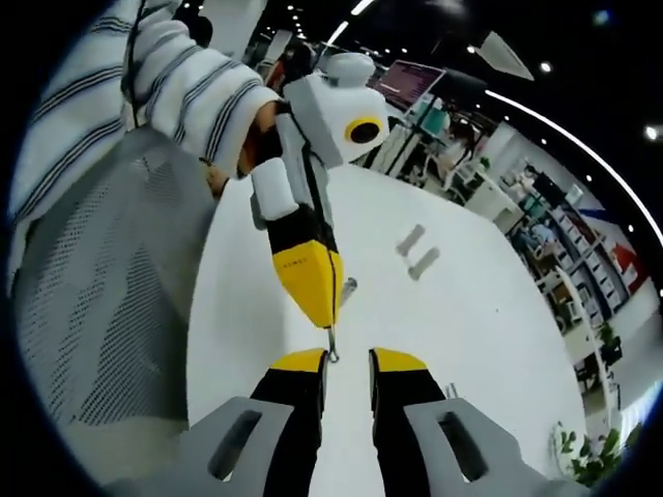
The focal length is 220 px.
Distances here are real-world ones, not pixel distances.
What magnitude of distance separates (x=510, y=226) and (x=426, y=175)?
2.201m

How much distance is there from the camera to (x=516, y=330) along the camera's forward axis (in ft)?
1.317

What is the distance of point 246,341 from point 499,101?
657.3 centimetres

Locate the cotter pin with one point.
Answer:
[332,343]

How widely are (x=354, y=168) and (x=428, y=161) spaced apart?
191.6 cm

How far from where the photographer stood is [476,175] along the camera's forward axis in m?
3.004

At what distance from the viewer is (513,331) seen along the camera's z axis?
0.394 m

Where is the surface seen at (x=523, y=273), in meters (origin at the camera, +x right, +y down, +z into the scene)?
(0.776, 0.089, 0.701)

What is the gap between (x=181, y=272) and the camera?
0.695ft

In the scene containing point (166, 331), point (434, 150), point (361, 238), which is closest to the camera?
point (166, 331)

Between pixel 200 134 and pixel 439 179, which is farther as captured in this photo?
pixel 439 179

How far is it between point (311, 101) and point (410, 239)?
314 millimetres

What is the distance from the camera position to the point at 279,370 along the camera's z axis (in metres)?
0.082

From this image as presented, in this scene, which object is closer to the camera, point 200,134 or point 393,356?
point 393,356

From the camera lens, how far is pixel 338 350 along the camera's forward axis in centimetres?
23.2

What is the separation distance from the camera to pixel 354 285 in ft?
0.734

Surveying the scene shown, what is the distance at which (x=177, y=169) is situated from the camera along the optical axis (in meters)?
0.203

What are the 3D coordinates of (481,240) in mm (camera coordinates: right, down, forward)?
(491, -44, 665)
